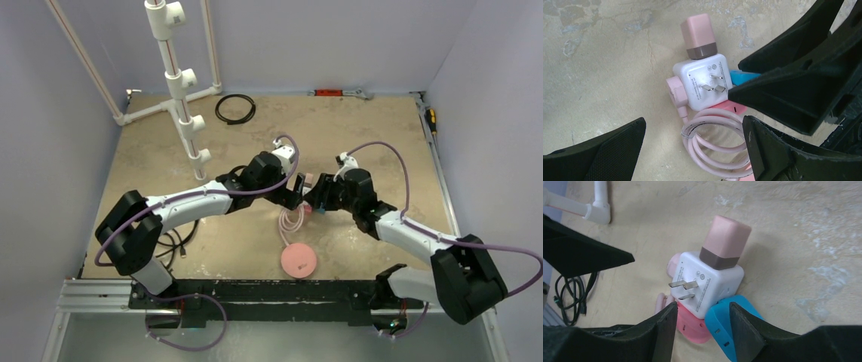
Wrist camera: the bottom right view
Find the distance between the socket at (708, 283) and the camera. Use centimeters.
15.2
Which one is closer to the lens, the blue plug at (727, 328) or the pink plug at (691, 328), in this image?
blue plug
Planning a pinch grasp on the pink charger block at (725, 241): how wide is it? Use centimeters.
3.8
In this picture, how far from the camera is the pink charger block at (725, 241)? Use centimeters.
14.2
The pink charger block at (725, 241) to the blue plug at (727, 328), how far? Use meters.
0.074
